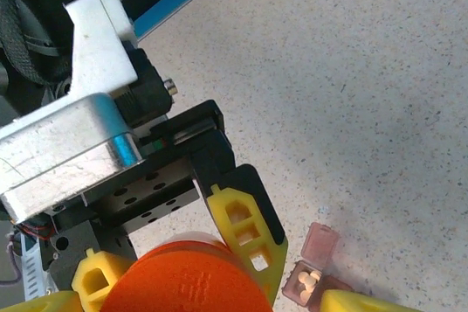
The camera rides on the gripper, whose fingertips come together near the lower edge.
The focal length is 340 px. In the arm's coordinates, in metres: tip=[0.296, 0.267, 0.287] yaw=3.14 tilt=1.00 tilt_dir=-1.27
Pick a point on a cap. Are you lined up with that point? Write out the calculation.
Cap: at (187, 303)
Where the gripper would land if lowered straight down: (200, 308)
Error right in the image ≈ -0.001 m
Error up in the image ≈ 0.001 m
Image right, in the arm's axes = (cos(yaw), sin(yaw)) = (cos(3.14), sin(3.14)) = (-1.000, 0.002)
Image up, in the arm's axes = (-sin(yaw), cos(yaw)) = (-0.002, -1.000)
Move = error right * image right + error up * image up = -0.001 * (-1.000, 0.002) + 0.001 * (-0.002, -1.000) = (0.001, -0.001) m
Goal = tip + move = (0.296, 0.267) + (0.001, -0.001) = (0.297, 0.266) m
Length of the move = sqrt(0.001^2 + (-0.001)^2) = 0.001 m
Lined up (within 0.02 m)? 0.001 < 0.02, so yes
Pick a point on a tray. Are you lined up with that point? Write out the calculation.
Tray: at (299, 294)
Where the gripper would land if lowered straight down: (200, 308)
Error right in the image ≈ -0.015 m (as if seen from straight overhead; perspective puts the point's pixel right of the landing spot)
Error up in the image ≈ 0.039 m
Image right, in the arm's axes = (cos(yaw), sin(yaw)) = (cos(3.14), sin(3.14)) = (-1.000, 0.002)
Image up, in the arm's axes = (-sin(yaw), cos(yaw)) = (-0.002, -1.000)
Move = error right * image right + error up * image up = -0.015 * (-1.000, 0.002) + 0.039 * (-0.002, -1.000) = (0.015, -0.039) m
Goal = tip + move = (0.296, 0.267) + (0.015, -0.039) = (0.311, 0.228) m
Length of the move = sqrt(0.015^2 + (-0.039)^2) = 0.042 m
Lined up (within 0.02 m)? 0.042 >= 0.02, so no
